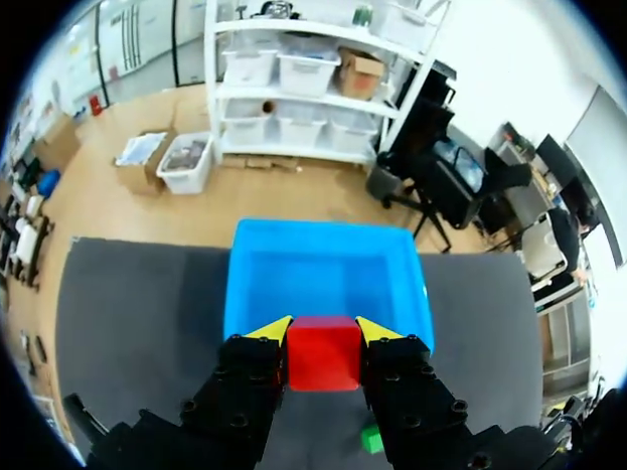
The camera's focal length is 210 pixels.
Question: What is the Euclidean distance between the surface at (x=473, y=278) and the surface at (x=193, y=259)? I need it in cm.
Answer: 51.5

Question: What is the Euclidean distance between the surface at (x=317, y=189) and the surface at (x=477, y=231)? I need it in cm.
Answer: 149.6

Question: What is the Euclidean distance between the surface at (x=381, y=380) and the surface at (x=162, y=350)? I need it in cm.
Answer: 28.0

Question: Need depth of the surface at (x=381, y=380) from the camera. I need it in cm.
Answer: 6.4

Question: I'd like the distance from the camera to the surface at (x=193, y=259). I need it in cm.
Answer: 27.3

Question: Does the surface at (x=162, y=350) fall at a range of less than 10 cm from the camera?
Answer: No.

